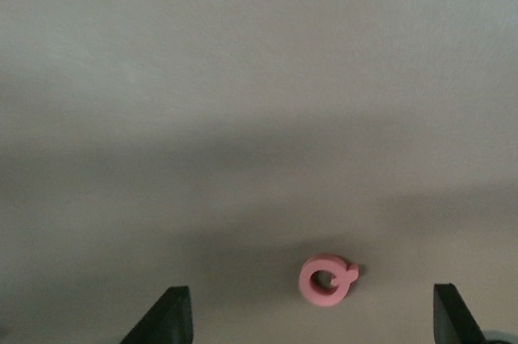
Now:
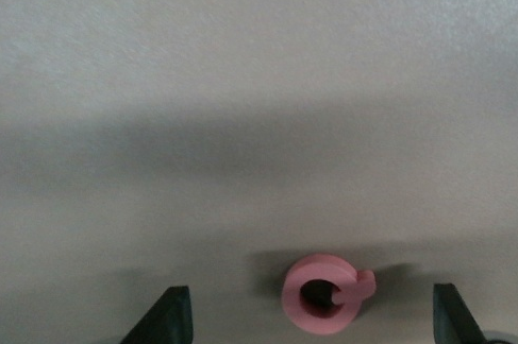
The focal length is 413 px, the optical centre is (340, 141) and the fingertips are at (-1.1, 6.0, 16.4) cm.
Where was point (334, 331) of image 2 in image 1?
[333, 303]
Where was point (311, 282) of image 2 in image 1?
[317, 271]
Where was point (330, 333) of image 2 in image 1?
[330, 305]
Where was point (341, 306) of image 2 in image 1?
[338, 287]
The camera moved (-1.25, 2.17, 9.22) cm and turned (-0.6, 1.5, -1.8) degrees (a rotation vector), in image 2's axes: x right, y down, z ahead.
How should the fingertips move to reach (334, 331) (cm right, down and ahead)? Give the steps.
In image 1: (333, 303)
Lens distortion: small
With the camera's turn undone = (333, 303) rotated by (0.6, -1.5, 1.8) degrees = (317, 298)
Shift in y = 298 − 331 = -33 px
Pixels from centre = 298 − 141 = 157 px
Depth = (focal length × move down − pixels from centre × move ahead) ÷ shift = (413 × 2.17 − 157 × 9.22) ÷ (-33) = (896.21 − 1447.54) ÷ (-33) = -551.33 ÷ (-33) = 16.7 cm
Right of the camera = (x − centre x) × depth ÷ focal length = (334 − 340) × 16.7 ÷ 413 = -0.2 cm
Down from the camera = (y − centre y) × depth ÷ focal length = (331 − 141) × 16.7 ÷ 413 = 7.7 cm
From the fingertips = (right, down, depth) − fingertips = (-0.2, 7.7, 16.7) − (-1.1, 6.0, 16.4) = (0.9, 1.7, 0.3) cm
Would closing now pinch that exact spot? no
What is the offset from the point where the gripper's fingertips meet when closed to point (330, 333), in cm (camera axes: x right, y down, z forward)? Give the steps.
In image 1: (330, 305)
Lens distortion: small
With the camera's turn undone = (330, 305) rotated by (0.6, -1.5, 1.8) degrees = (314, 300)
Shift in y = 300 − 333 = -33 px
Pixels from centre = 300 − 141 = 159 px
Depth = (focal length × move down − pixels from centre × move ahead) ÷ shift = (413 × 2.17 − 159 × 9.22) ÷ (-33) = (896.21 − 1465.98) ÷ (-33) = -569.77 ÷ (-33) = 17.3 cm
Right of the camera = (x − centre x) × depth ÷ focal length = (330 − 340) × 17.3 ÷ 413 = -0.4 cm
Down from the camera = (y − centre y) × depth ÷ focal length = (333 − 141) × 17.3 ÷ 413 = 8.0 cm
From the fingertips = (right, down, depth) − fingertips = (-0.4, 8.0, 17.3) − (-1.1, 6.0, 16.4) = (0.7, 2.0, 0.9) cm
Would closing now pinch that exact spot? no
